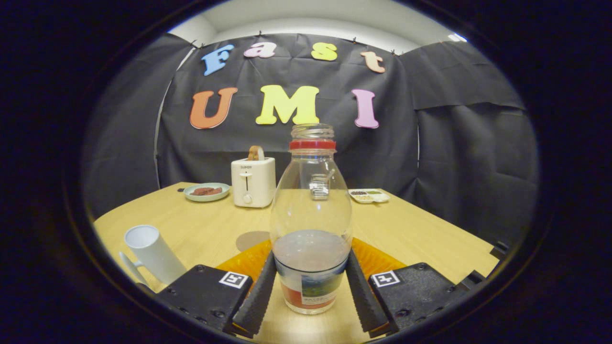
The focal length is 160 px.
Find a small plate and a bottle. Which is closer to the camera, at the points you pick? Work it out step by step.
Small plate: at (198, 198), depth ≈ 43.2 cm
Bottle: at (311, 233), depth ≈ 9.3 cm
Depths: 9.3 < 43.2
Closer: bottle
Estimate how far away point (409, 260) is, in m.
0.22
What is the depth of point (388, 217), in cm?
42.4
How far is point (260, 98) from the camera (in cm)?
73.3
